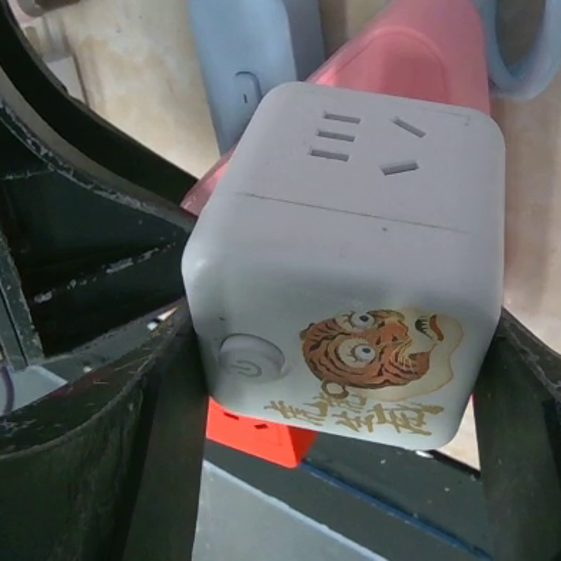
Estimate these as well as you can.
Input: If the arm is centered on the grey-blue power strip located at x=252, y=53 and needs to be centered on the white cube adapter located at x=352, y=261, does it move left or right in the camera view?
Output: Right.
Input: Scanning the image column by column from right to left, which do you reach first, the white cube adapter located at x=352, y=261 or the grey-blue power strip located at x=252, y=53?
Output: The white cube adapter.
